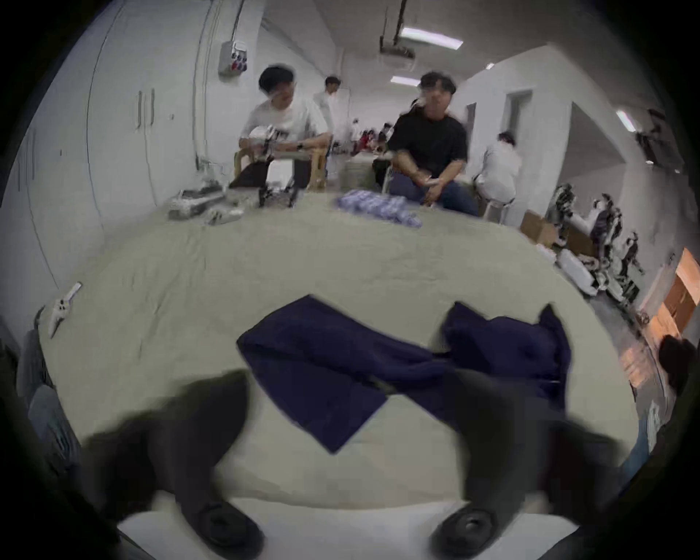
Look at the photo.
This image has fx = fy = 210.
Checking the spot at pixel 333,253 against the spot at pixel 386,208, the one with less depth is the spot at pixel 333,253.
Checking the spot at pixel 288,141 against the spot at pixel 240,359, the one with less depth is the spot at pixel 240,359.
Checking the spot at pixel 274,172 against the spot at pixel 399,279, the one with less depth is the spot at pixel 399,279.
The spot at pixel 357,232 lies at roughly 0.596 m from the camera.
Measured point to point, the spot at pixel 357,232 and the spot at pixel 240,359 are 0.463 m apart.
